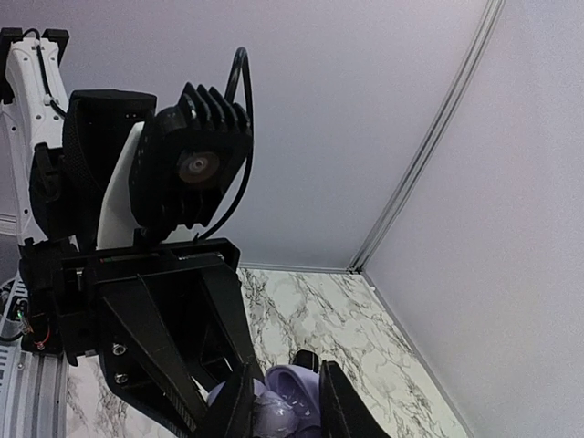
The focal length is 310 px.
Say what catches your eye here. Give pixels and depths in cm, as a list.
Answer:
- earbud [270, 412]: 8.8 cm

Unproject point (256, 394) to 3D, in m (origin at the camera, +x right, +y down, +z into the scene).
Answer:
(-0.009, 0.060, 0.096)

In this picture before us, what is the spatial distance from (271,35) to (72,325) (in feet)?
1.777

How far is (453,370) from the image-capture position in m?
0.591

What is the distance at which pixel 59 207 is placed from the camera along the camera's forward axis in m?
0.198

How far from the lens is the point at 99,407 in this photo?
31.9 centimetres

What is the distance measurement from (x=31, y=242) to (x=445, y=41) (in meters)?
0.896

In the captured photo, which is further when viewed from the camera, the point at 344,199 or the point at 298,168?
the point at 344,199

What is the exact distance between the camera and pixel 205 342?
0.461ft

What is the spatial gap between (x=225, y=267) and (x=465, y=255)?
0.656m

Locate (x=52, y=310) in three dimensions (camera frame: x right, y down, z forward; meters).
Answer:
(-0.349, 0.141, 0.371)

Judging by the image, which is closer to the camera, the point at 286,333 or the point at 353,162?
the point at 286,333

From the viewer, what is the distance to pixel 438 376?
2.025 ft

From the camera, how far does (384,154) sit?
0.744 m

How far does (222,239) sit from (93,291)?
0.270 ft

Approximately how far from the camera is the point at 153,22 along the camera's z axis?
42.1 centimetres

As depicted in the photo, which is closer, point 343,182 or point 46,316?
point 46,316

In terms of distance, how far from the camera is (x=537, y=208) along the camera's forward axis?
490 mm
